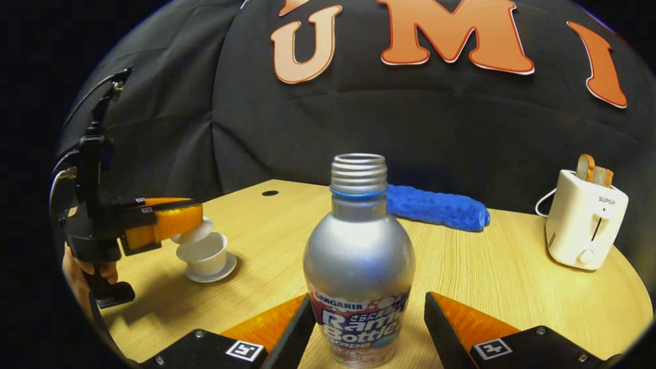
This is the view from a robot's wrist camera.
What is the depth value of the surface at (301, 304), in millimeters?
122
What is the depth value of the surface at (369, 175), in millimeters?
87
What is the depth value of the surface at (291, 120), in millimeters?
595
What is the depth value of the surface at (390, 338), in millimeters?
101
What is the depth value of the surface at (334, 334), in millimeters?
101
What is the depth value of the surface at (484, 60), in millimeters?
269
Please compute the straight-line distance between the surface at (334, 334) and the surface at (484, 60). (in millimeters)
506
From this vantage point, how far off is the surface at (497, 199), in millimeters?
365
